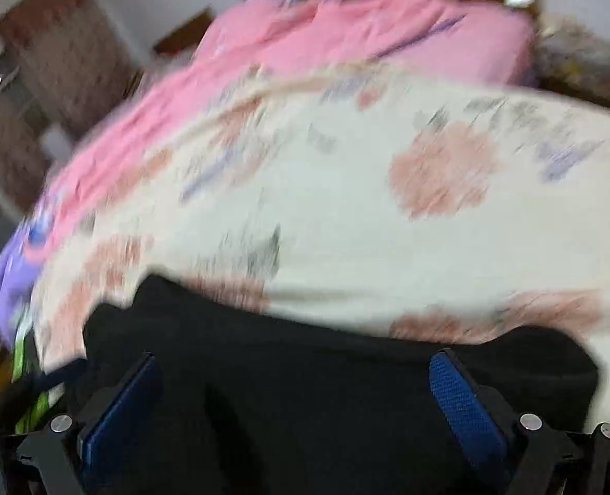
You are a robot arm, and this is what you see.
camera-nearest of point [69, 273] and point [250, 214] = point [250, 214]
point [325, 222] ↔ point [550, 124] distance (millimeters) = 227
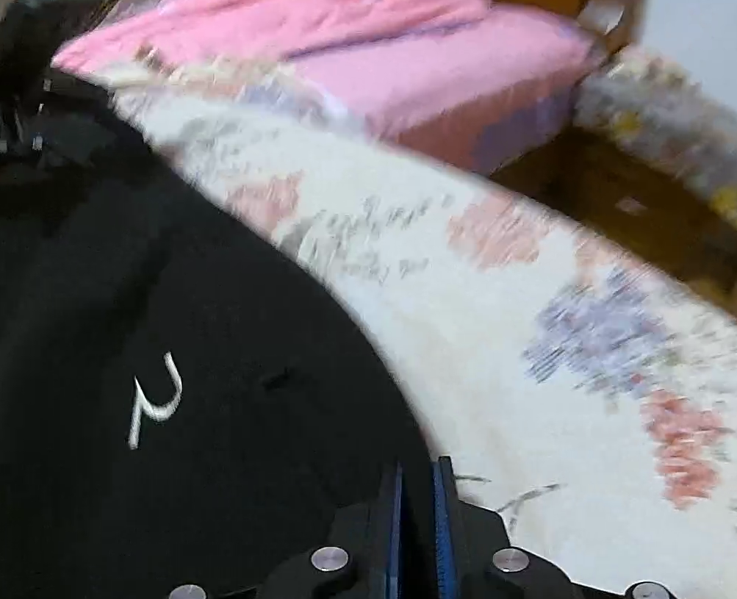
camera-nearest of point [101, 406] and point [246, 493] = point [246, 493]
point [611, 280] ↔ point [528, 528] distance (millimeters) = 125
